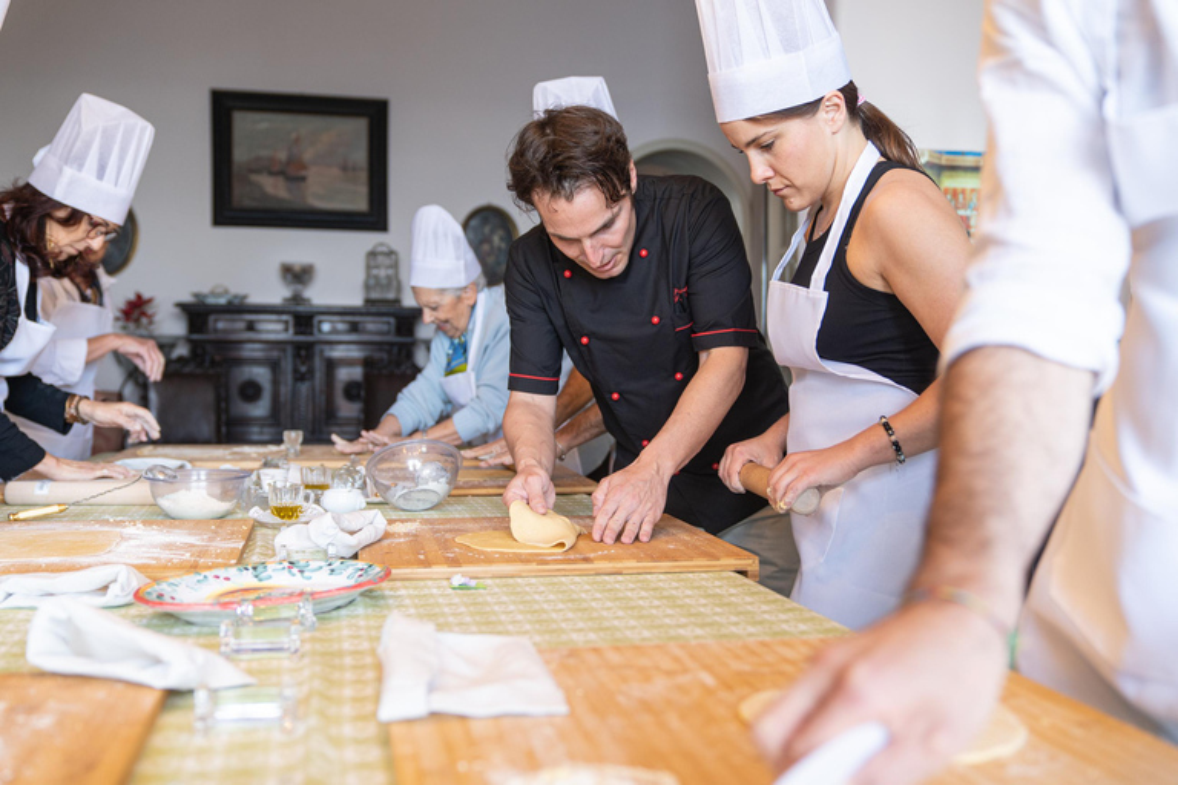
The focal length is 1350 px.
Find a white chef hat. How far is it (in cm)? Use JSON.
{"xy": [95, 158], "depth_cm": 289.4}
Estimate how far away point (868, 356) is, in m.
2.027
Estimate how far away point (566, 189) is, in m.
2.195
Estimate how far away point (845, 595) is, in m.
2.042
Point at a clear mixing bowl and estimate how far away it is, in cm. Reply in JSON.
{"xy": [197, 491], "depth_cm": 215.5}
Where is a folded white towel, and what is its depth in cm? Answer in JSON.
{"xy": [120, 649], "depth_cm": 128.3}
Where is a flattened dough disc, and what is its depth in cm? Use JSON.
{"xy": [973, 755], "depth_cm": 111.0}
